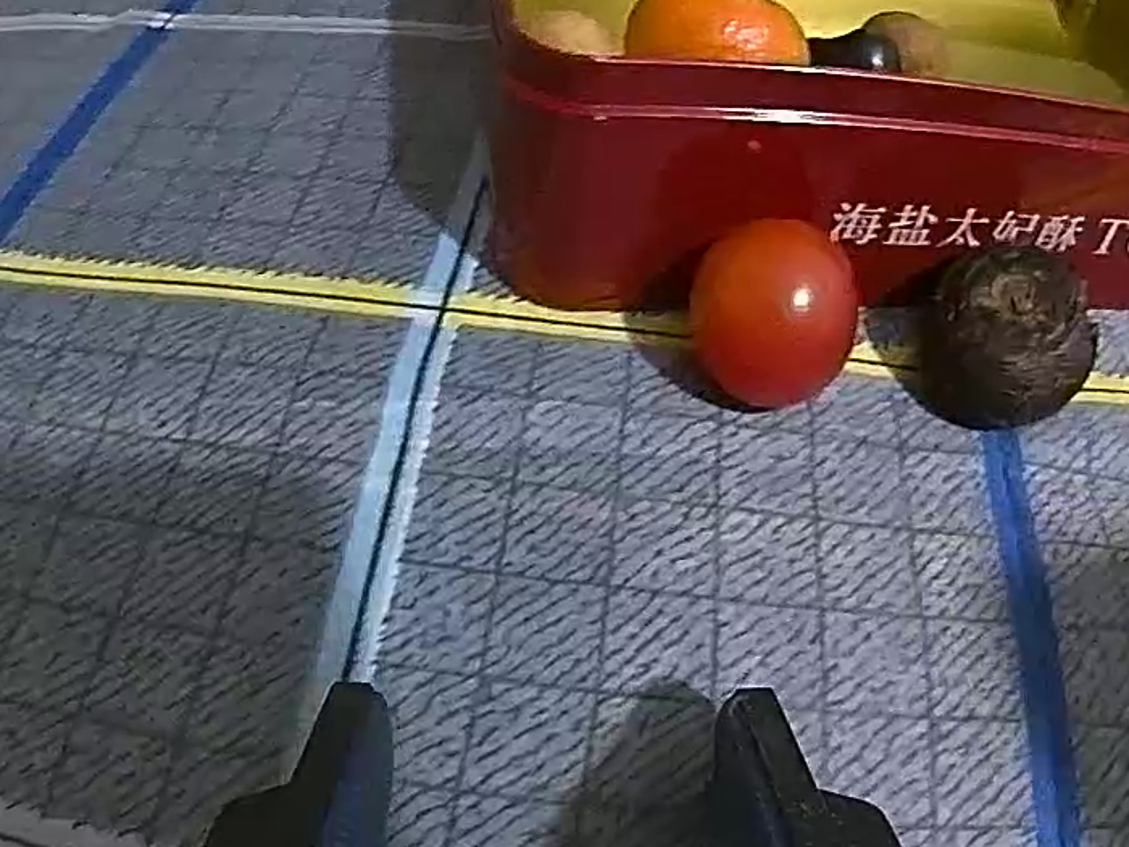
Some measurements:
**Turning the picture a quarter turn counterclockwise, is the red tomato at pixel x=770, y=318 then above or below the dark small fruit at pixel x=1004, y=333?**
below

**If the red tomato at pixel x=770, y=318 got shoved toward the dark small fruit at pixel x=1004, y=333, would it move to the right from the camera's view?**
yes

